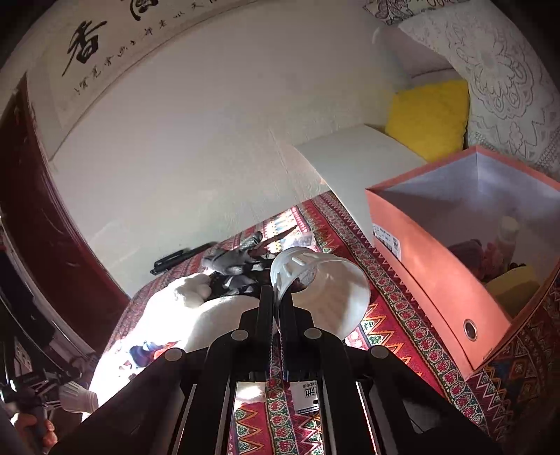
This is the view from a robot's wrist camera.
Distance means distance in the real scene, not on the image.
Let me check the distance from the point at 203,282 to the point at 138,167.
Around 56.2 cm.
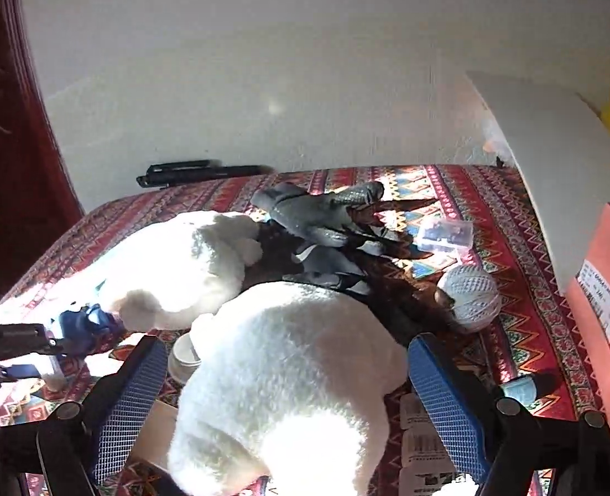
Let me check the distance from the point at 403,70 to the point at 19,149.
Around 141.9 cm.
